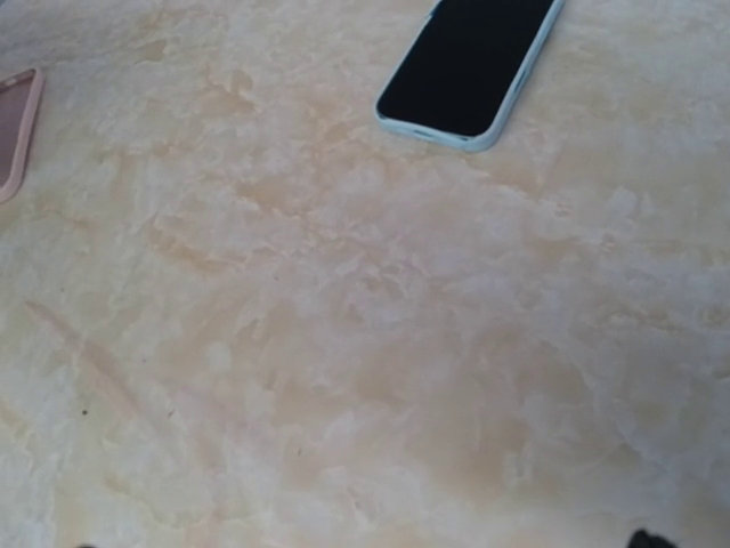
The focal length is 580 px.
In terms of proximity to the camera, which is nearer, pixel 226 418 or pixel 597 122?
pixel 226 418

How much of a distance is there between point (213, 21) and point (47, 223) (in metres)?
0.21

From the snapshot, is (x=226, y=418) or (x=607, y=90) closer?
(x=226, y=418)

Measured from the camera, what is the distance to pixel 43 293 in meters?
0.35

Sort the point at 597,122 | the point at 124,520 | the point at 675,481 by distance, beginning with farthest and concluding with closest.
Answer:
the point at 597,122
the point at 124,520
the point at 675,481

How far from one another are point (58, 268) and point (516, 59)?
313 millimetres

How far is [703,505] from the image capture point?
0.20 metres

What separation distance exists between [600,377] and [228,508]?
0.18 meters

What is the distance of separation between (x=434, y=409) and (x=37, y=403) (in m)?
0.23

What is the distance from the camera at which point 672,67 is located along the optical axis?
30.5cm

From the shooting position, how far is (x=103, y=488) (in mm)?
272

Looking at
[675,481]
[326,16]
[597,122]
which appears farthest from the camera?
[326,16]

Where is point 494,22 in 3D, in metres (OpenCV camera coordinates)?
(0.084, -0.156, 0.339)

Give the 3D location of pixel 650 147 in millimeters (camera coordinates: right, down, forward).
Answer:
(154, -67, 285)

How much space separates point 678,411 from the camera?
223 millimetres

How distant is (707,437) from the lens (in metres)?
0.21

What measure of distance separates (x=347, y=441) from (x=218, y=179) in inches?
7.20

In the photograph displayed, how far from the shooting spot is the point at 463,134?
305 mm

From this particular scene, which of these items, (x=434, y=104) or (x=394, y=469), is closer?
(x=394, y=469)

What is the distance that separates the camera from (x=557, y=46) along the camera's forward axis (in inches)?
13.16

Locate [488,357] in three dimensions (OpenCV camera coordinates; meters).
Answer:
(0.058, 0.037, 0.256)

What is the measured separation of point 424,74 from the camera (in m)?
0.33

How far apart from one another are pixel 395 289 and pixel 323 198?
0.241 ft
